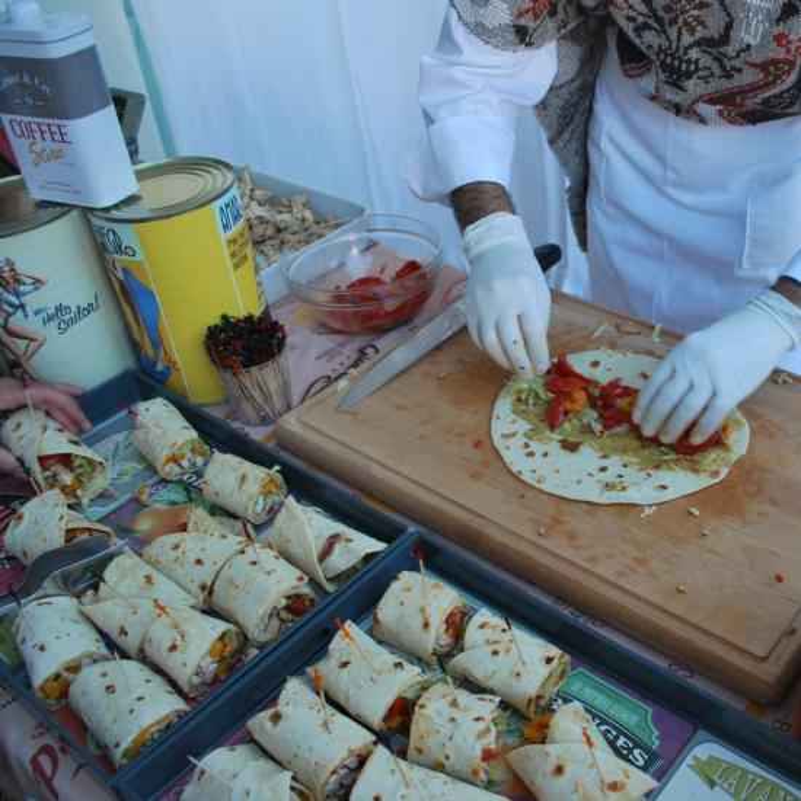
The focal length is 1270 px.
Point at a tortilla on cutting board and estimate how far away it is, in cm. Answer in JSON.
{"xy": [599, 452], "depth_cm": 127.4}
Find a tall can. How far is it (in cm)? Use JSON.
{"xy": [179, 265], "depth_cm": 130.4}
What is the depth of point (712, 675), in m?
1.093
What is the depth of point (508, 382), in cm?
137.5
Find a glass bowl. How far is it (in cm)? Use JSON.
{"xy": [367, 273], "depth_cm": 159.7}
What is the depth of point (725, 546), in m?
1.160
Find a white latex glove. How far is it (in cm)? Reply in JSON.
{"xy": [507, 294], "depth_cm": 131.6}
